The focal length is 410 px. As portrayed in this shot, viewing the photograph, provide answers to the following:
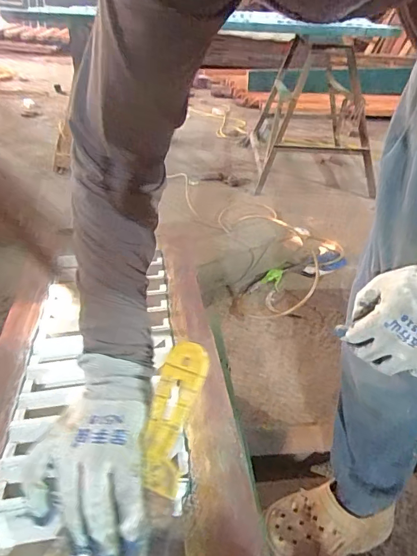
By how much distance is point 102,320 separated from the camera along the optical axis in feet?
1.21

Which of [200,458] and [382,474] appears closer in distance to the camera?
[200,458]

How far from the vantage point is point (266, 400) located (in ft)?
3.15

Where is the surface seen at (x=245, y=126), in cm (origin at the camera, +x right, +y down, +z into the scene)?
(20.3, -83.2, 223.5)

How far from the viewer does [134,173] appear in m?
0.35

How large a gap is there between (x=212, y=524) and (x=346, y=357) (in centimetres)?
33.6

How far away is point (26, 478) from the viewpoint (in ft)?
1.01

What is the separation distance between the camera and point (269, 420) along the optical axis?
89.7 cm

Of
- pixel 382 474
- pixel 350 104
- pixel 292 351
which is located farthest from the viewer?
pixel 350 104

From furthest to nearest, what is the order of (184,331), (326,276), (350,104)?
(350,104)
(326,276)
(184,331)

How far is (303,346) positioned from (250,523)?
32.35 inches

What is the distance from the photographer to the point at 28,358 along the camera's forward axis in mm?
501

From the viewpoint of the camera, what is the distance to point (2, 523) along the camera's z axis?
0.34 metres

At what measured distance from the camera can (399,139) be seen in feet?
1.55

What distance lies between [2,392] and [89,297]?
7.12 inches

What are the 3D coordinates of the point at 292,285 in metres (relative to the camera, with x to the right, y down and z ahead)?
(0.285, 0.026, 1.389)

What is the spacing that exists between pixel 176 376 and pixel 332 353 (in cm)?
88.2

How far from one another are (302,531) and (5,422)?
0.50m

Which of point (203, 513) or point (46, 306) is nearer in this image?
point (203, 513)

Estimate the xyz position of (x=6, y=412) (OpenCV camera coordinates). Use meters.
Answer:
(-0.215, 0.143, 0.433)

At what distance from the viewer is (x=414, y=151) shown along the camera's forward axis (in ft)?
1.49

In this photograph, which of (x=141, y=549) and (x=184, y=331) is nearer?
(x=141, y=549)

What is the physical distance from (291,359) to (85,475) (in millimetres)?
843
